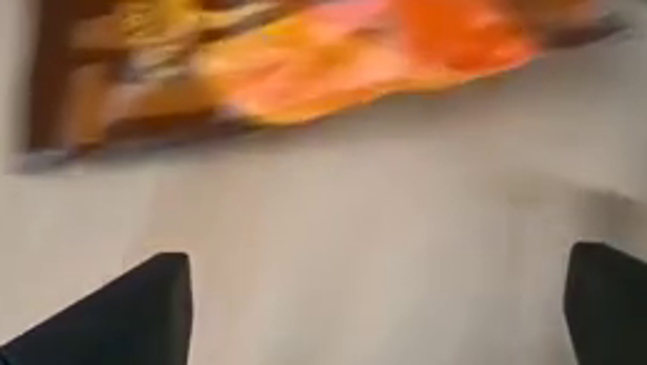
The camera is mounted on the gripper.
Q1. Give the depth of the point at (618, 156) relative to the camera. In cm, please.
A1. From the viewpoint of this photo, the point at (618, 156) is 15.7cm away.

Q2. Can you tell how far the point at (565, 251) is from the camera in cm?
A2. Along the camera's viewing axis, the point at (565, 251) is 15.2cm out.

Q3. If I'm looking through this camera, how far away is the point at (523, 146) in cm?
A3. The point at (523, 146) has a depth from the camera of 16.0cm.

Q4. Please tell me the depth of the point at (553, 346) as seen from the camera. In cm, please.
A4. The distance from the camera to the point at (553, 346) is 14.6cm.

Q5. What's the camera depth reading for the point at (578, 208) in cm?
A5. The camera is separated from the point at (578, 208) by 15.4cm.

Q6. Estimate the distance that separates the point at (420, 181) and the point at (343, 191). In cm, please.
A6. The direct distance between the point at (420, 181) and the point at (343, 191) works out to 1.5cm.

